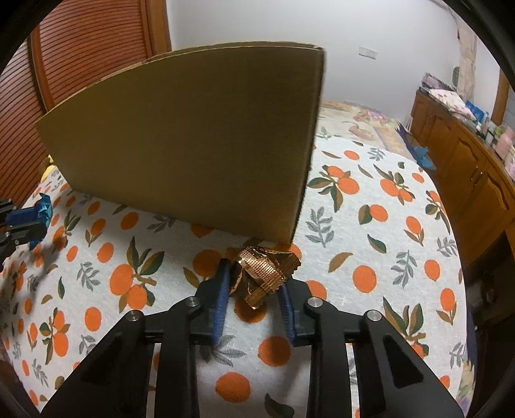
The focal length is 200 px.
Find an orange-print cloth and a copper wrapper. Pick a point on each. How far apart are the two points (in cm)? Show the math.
Orange-print cloth: at (374, 240), depth ~ 14.0 cm
Copper wrapper: at (265, 267), depth ~ 10.0 cm
Difference across the image ~ 9.4 cm
Depth difference = 14.0 - 10.0 = 4.0 cm
Total distance = sqrt(difference across the image**2 + depth difference**2) = sqrt(9.4**2 + 4.0**2) = 10.2 cm
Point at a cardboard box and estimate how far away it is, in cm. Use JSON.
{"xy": [204, 135], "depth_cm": 8.5}
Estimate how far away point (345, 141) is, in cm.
23.6
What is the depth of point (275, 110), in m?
0.067
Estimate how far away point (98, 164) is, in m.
0.128
